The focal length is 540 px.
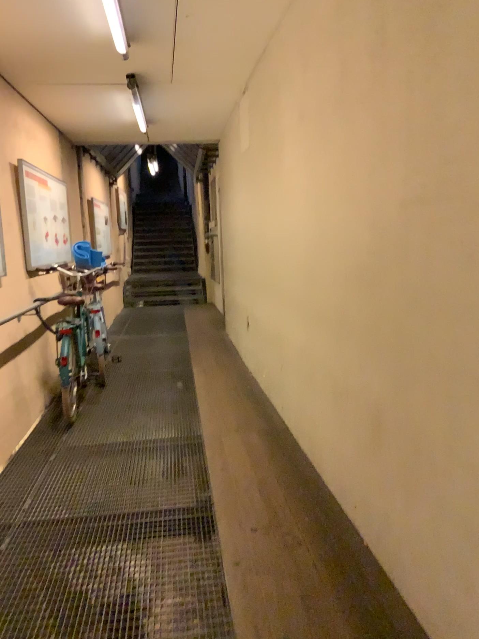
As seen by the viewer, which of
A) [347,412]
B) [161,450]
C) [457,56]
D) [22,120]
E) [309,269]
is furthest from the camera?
[22,120]

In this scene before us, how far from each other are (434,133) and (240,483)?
6.75 feet

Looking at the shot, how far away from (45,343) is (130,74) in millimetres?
2155

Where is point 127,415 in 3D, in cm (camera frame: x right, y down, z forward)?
(-86, 73, 420)

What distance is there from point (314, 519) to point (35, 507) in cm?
140

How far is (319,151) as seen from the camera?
267cm

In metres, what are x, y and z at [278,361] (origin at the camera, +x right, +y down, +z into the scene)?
(0.28, 0.30, 3.90)

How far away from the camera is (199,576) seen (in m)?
2.14

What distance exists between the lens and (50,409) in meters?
4.17

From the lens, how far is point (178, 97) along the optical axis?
15.4ft

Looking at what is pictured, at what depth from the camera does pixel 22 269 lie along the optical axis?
4.22 m

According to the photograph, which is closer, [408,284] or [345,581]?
[408,284]

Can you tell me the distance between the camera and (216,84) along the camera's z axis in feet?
14.2

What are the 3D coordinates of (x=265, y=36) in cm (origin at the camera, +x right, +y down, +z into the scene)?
(17, -180, 344)

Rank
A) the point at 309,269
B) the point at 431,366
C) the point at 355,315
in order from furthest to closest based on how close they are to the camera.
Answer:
the point at 309,269
the point at 355,315
the point at 431,366

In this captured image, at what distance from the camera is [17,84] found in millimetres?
4192

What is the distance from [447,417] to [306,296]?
157 cm

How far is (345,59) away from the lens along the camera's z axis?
223 cm

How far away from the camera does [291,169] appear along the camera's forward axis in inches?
128

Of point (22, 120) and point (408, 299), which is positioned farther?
point (22, 120)

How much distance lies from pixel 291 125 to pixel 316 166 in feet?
1.92

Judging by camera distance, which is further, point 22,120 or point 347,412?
point 22,120

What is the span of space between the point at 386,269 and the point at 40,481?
2259 mm
